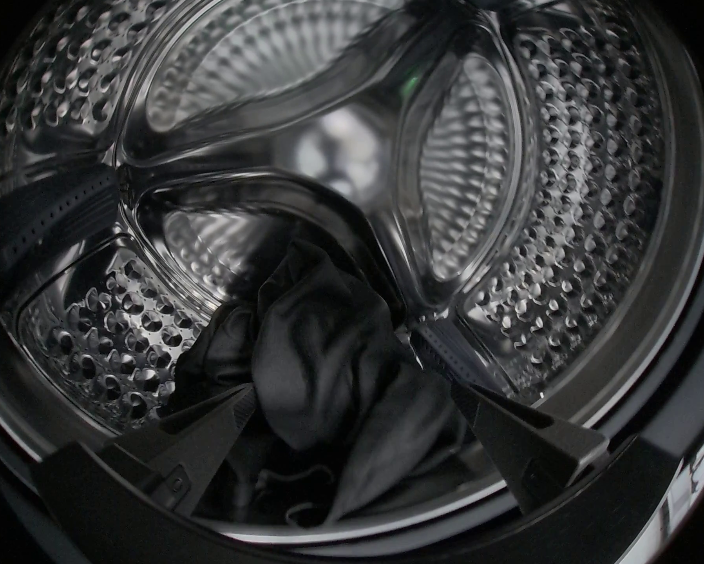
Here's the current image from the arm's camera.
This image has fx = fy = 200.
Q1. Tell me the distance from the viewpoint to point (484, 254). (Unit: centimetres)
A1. Maybe 25.5 centimetres.

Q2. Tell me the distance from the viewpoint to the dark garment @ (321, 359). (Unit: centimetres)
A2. Maybe 9.7 centimetres.

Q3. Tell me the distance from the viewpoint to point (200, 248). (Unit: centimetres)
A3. Maybe 19.3 centimetres.

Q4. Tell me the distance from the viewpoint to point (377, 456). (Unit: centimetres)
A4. Maybe 8.6 centimetres.

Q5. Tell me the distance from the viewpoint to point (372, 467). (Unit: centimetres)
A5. Maybe 8.2 centimetres.

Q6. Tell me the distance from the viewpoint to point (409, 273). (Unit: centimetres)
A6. Maybe 24.1 centimetres.

